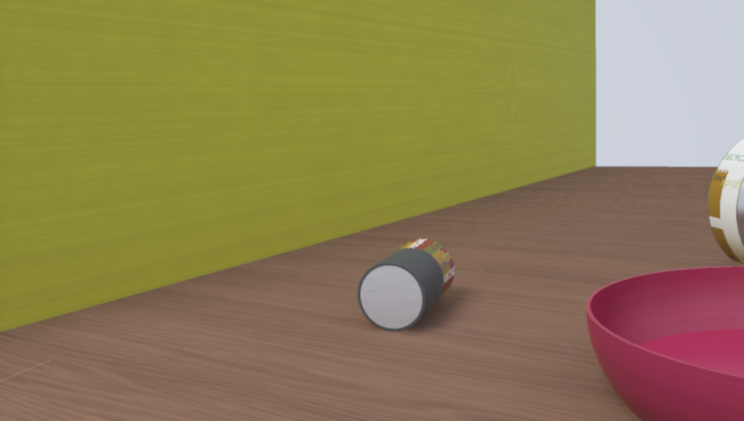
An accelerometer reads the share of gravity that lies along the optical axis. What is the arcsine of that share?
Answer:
8°
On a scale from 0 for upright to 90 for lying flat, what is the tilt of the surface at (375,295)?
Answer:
0°
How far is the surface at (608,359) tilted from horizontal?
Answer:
77°
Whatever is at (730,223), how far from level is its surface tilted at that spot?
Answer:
79°
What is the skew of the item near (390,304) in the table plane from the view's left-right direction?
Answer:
71°
